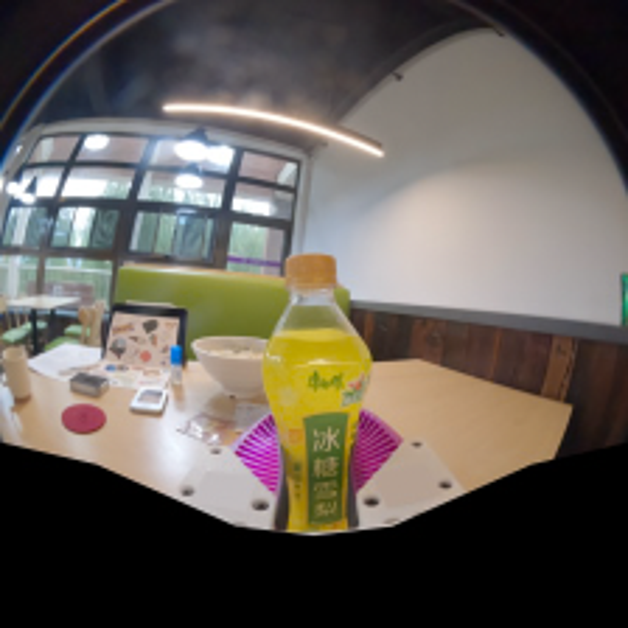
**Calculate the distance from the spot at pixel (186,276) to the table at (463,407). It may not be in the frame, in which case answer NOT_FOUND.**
My estimate is 1216 mm.

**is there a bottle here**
Yes

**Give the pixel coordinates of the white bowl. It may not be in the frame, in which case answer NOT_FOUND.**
(231,360)

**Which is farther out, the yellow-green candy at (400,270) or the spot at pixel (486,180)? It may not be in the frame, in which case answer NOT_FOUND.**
NOT_FOUND

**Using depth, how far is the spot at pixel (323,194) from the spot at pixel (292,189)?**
821 mm

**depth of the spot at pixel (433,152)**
1128 mm or so.

